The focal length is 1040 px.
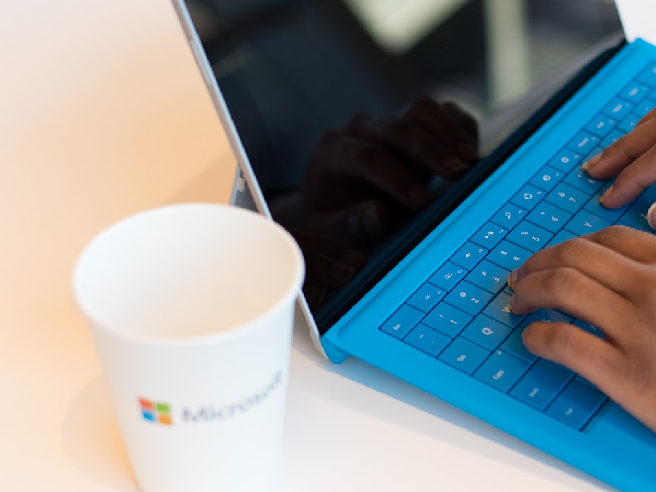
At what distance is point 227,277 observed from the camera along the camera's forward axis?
1.97ft

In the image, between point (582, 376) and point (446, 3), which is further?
point (446, 3)

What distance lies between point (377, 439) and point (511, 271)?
0.54ft

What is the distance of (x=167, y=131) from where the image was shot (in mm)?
900

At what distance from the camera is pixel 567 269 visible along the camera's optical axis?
0.66 m

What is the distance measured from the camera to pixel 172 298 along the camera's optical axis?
24.0 inches

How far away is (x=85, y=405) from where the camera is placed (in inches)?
26.9

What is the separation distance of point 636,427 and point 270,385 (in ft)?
0.77

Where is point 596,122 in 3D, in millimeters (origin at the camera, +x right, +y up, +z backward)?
(226, 104, -868)

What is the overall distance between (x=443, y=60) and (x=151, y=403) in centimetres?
40

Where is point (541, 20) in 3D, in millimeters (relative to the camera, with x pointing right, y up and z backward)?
(181, 191, -879)

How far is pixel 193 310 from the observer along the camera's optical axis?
61cm

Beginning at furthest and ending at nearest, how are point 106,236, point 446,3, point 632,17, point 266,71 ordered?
point 632,17 → point 446,3 → point 266,71 → point 106,236

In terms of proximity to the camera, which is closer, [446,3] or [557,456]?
[557,456]

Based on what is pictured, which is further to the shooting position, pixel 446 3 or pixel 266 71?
pixel 446 3

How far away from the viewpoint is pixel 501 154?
32.8 inches

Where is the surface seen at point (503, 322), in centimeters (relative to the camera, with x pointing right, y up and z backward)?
(12, -5, -69)

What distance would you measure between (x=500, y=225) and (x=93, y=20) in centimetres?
46

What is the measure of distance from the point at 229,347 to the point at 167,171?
38 centimetres

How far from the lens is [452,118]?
0.81m

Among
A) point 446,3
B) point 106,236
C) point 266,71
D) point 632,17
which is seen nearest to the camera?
point 106,236

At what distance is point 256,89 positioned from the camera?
2.28ft

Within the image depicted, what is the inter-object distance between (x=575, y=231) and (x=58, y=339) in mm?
377
